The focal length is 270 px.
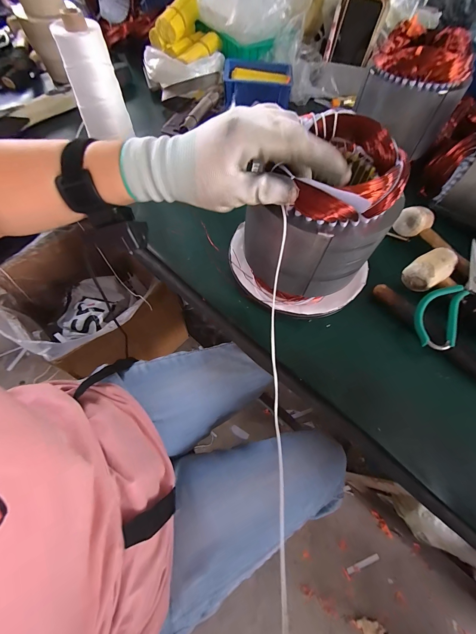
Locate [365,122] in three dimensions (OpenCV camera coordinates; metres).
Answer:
(0.132, -0.201, 0.276)

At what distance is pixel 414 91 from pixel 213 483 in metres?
0.69

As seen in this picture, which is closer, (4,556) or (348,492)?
(4,556)

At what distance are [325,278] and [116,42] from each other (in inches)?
32.18

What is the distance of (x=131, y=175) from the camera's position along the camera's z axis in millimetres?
246

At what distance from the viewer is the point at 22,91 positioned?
59.1 centimetres

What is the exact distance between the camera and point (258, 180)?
225mm

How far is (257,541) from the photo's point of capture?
1.318ft

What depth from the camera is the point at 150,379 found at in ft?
1.55

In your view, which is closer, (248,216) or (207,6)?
(248,216)

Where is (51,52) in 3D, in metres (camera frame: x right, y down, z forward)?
(-0.394, -0.557, 0.563)

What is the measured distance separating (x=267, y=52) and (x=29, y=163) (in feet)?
2.13

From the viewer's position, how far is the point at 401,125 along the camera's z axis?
447 mm

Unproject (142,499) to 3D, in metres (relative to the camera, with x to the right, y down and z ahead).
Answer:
(-0.118, 0.226, 0.329)

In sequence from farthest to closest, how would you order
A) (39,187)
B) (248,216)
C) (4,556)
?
(248,216) > (39,187) > (4,556)

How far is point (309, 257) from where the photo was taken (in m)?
0.27

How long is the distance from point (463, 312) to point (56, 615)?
1.663 feet

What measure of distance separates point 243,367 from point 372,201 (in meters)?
0.39

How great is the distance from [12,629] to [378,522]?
1.10 meters

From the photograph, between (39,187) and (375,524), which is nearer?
(39,187)

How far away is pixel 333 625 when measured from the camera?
80.6 cm

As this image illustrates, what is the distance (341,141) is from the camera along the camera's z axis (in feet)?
0.96

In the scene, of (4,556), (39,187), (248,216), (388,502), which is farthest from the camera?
(388,502)
